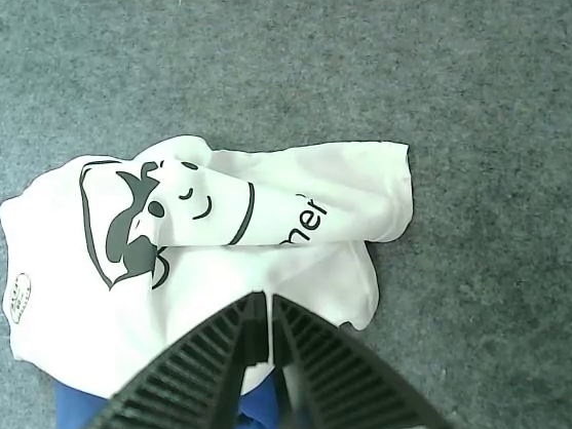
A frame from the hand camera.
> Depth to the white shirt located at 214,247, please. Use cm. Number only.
25.6
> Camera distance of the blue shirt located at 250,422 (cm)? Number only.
24.0
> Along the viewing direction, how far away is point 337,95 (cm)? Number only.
33.4
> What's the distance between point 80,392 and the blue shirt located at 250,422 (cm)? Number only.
11.2
